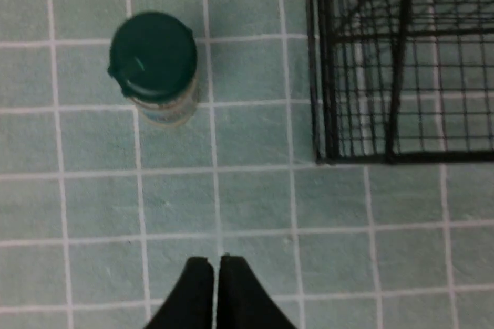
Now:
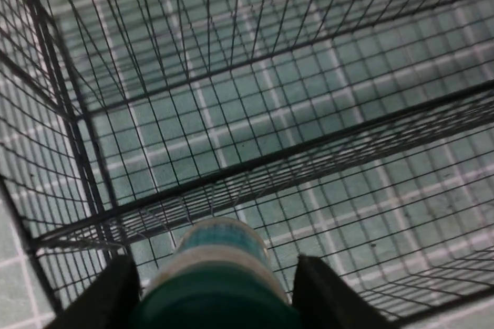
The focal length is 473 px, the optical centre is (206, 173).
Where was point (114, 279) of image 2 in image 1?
on the gripper
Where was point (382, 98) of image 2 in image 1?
out of view
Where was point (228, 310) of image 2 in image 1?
moved
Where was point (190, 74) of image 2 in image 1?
out of view
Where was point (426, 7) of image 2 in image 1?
out of view
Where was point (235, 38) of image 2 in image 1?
out of view
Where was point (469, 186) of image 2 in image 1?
out of view
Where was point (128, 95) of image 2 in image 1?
out of view
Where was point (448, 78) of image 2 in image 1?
out of view
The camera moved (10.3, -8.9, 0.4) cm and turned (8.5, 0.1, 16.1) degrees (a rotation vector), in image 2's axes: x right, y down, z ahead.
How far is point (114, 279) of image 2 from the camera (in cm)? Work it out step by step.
Match in image 1: it moves with the camera, so can't triangulate
Depth: about 10.1 cm
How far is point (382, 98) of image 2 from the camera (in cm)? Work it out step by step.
Match in image 1: out of view, so can't triangulate
Depth: about 32.1 cm
